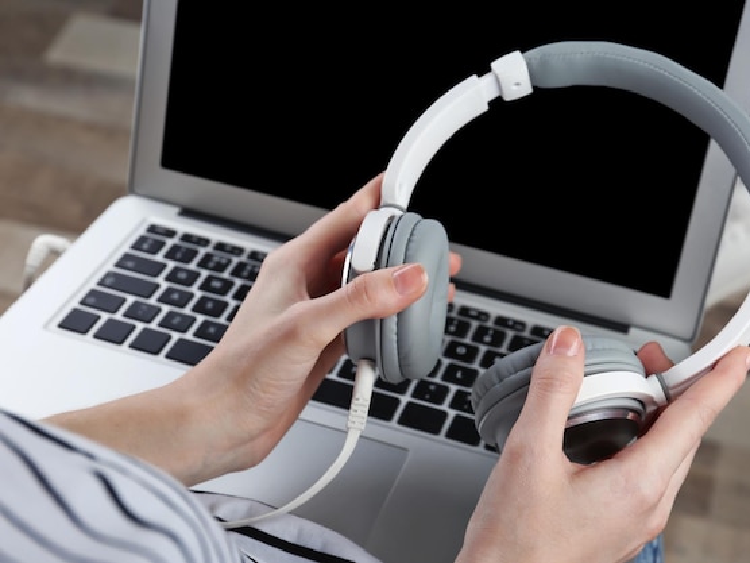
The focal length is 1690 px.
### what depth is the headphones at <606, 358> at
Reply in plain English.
The estimated depth of the headphones at <606, 358> from the camera is 26.5 in.

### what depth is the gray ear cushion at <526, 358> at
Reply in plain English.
The estimated depth of the gray ear cushion at <526, 358> from the camera is 26.8 in.

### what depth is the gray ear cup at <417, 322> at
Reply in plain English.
The estimated depth of the gray ear cup at <417, 322> from the camera is 26.9 in.

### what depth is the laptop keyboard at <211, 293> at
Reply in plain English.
The estimated depth of the laptop keyboard at <211, 293> from the camera is 34.0 in.

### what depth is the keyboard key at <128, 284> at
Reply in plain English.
The estimated depth of the keyboard key at <128, 284> from the camera is 33.8 in.

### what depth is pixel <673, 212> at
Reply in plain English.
The estimated depth of pixel <673, 212> from the camera is 32.2 in.

